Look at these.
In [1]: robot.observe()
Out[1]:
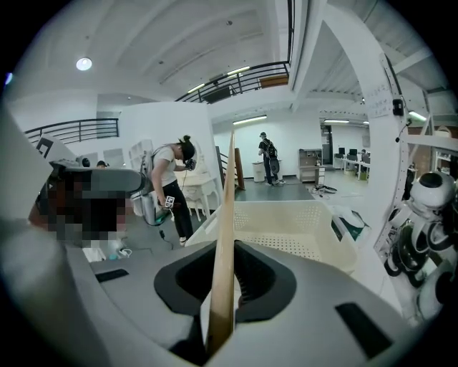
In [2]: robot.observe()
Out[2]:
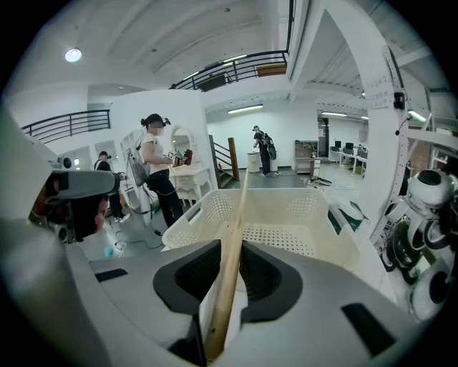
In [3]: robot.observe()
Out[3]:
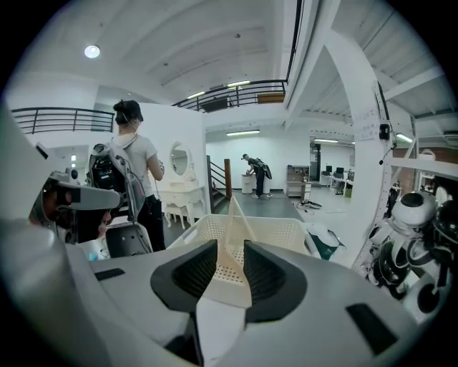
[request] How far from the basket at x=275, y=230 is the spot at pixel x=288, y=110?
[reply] about 3.23 m
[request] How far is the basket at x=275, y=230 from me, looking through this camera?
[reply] about 0.36 m
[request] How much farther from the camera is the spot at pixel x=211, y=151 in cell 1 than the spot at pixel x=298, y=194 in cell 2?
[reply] 1.48 m
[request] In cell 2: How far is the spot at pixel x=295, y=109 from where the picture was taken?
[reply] about 3.02 m
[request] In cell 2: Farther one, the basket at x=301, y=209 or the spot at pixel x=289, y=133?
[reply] the spot at pixel x=289, y=133
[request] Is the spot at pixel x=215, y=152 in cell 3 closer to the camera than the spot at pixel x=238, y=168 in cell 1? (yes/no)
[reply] no
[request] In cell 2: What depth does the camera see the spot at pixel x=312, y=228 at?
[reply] about 0.27 m
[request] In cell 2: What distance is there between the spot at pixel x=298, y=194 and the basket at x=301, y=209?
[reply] about 0.05 m
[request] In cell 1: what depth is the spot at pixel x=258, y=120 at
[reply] about 3.64 m
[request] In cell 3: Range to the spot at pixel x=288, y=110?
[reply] about 2.29 m
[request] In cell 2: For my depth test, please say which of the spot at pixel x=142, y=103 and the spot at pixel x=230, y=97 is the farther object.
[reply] the spot at pixel x=230, y=97
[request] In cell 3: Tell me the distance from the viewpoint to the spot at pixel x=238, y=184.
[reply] about 4.56 m
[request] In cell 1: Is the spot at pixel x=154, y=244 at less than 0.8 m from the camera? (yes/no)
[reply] no
